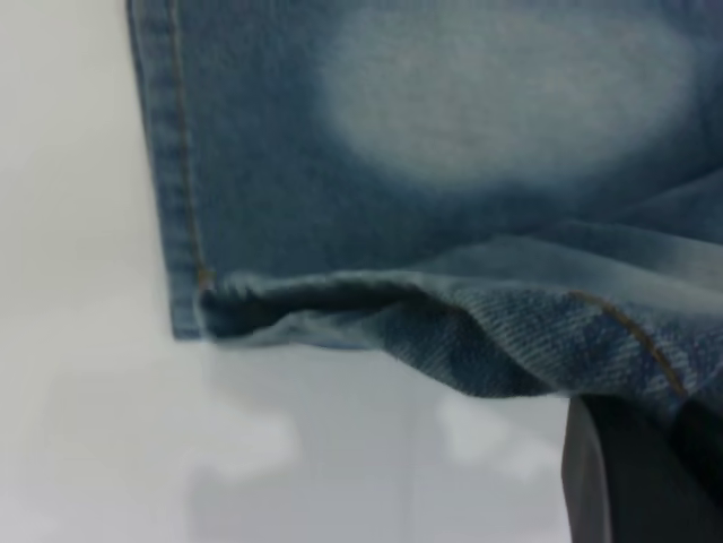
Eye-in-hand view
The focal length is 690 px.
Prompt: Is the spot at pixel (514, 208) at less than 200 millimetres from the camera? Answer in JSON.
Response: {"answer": false}

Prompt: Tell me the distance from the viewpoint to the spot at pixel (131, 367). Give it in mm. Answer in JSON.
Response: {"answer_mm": 293}

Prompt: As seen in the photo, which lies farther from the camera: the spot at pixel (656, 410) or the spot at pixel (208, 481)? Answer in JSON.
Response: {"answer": "spot at pixel (208, 481)"}

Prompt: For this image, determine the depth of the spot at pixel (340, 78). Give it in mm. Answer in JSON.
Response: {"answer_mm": 326}

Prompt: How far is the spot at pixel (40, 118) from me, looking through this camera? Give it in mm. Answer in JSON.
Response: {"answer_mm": 307}

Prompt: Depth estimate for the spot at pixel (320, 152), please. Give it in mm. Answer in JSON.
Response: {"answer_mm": 320}

